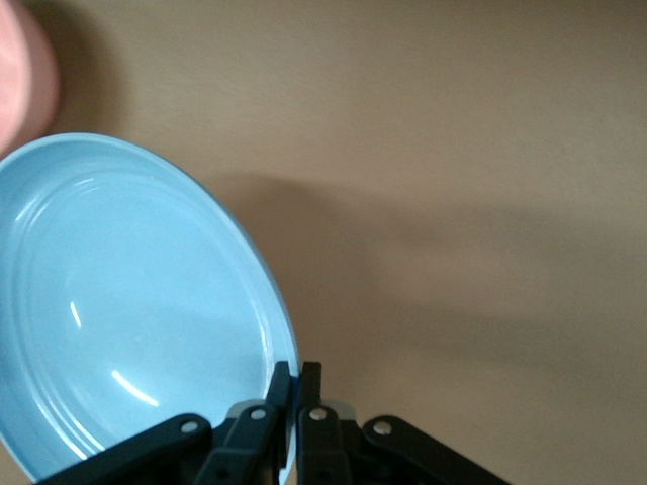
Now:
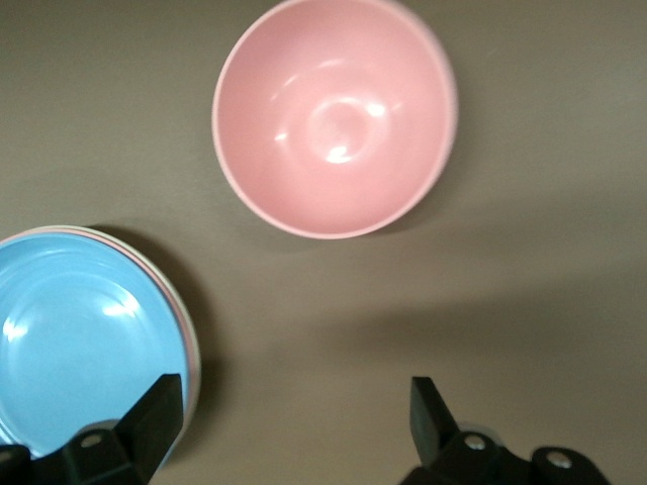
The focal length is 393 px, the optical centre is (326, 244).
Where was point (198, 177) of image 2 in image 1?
out of view
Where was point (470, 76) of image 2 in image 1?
[120, 71]
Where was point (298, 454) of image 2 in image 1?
out of view
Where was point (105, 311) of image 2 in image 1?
out of view
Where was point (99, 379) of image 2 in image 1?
out of view
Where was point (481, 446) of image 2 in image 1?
on the gripper
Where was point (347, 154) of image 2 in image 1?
out of view
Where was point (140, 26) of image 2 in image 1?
out of view
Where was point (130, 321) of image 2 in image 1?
out of view
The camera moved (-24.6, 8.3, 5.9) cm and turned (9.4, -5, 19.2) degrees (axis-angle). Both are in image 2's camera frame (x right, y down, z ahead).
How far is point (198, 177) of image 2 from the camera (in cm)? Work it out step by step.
Match in image 1: out of view, so can't triangulate
Estimated depth ≈ 28.5 cm
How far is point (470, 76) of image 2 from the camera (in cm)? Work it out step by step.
Match in image 1: (120, 71)
Lens distortion: small
Without the rotation = (120, 71) rotated by (-9.4, 5, -19.2) degrees = (138, 212)
Shift in x = 138 - 470 = -332 px
Pixels from centre = 138 - 326 = -188 px
Depth = (focal length × move right - pixels from centre × move ahead) / shift = (393 × (-24.6) - (-188) × 5.9) / (-332) = (-9667.8 - (-1109.2)) / (-332) = -8558.6 / (-332) = 25.8 cm
